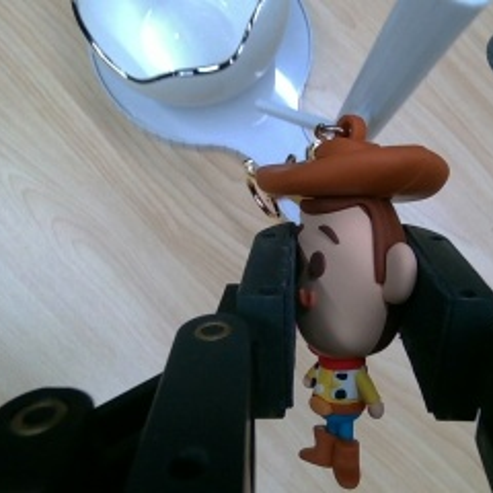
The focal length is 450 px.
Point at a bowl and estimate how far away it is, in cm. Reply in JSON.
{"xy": [190, 48], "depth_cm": 34.0}
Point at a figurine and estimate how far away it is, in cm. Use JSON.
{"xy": [358, 268], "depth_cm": 9.2}
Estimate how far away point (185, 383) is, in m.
0.06
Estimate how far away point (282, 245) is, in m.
0.10
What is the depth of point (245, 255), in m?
0.34
